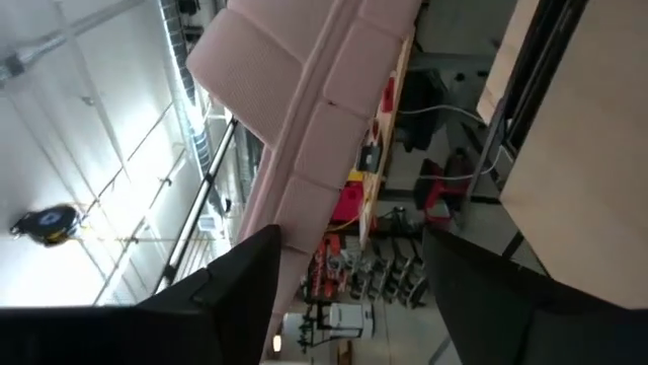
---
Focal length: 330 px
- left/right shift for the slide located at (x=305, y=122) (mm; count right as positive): -16
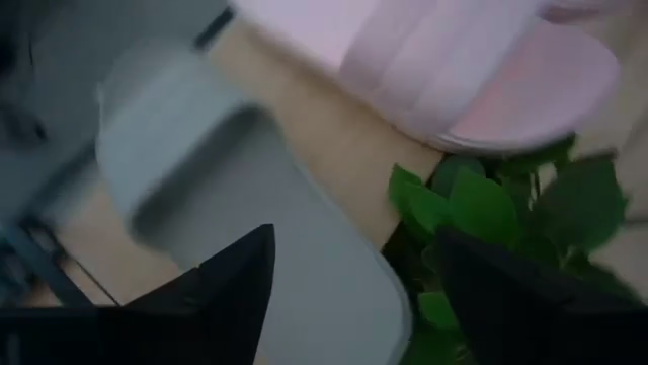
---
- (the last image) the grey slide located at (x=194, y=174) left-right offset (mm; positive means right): -89
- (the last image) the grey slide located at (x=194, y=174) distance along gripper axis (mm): 89
